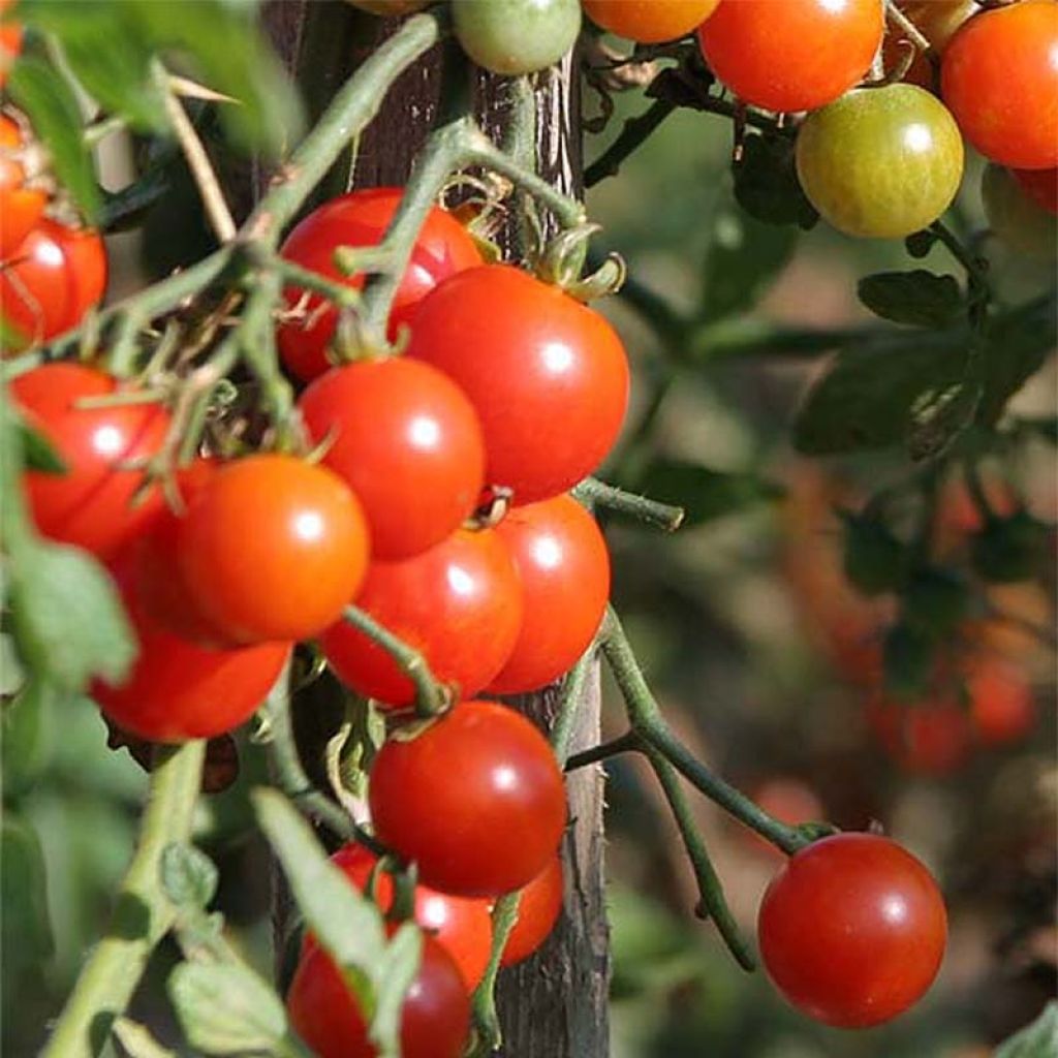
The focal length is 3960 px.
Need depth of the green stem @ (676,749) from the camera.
58.2 cm
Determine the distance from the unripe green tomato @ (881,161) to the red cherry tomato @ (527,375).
9.5 cm
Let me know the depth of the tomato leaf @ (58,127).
46.9 cm
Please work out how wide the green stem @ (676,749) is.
0.3 cm
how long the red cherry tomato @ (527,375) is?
3.0 cm
